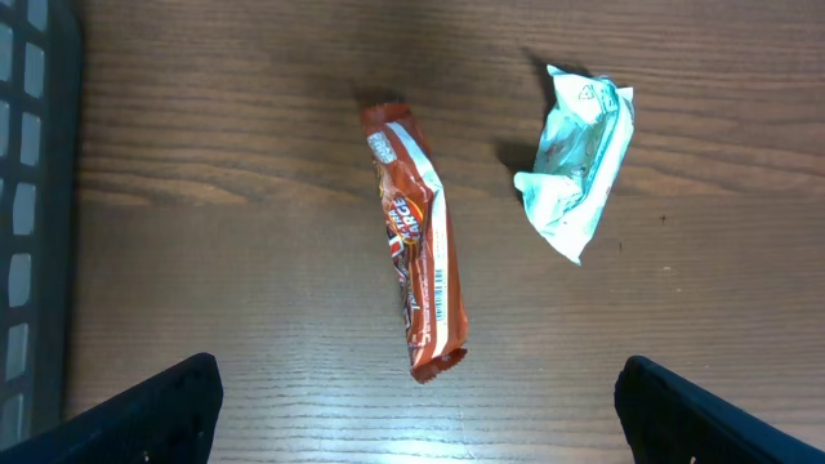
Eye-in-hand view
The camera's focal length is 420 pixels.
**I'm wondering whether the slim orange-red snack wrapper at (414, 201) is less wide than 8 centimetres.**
yes

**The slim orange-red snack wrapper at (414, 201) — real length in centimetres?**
about 16.7 centimetres

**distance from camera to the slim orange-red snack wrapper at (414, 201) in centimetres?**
about 25.8 centimetres

